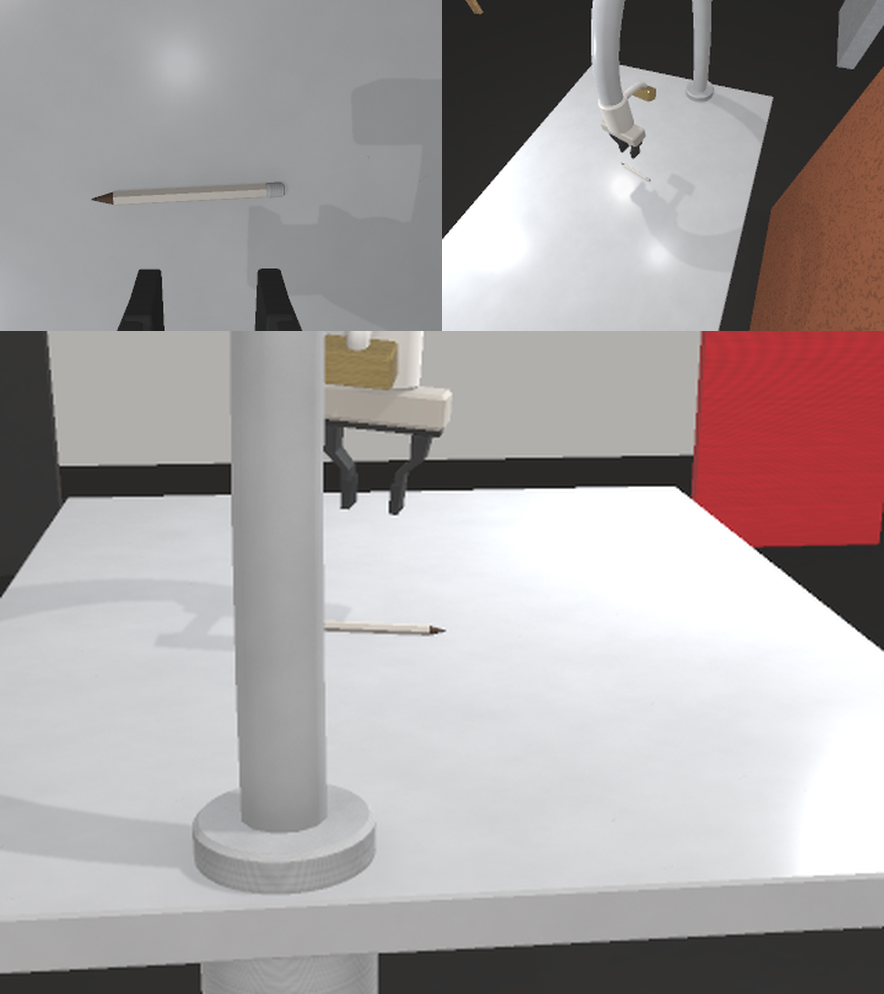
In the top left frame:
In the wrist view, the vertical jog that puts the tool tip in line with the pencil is 0.1 centimetres up.
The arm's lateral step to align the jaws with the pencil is 0.8 centimetres left.
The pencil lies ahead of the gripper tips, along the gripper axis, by 8.6 centimetres.
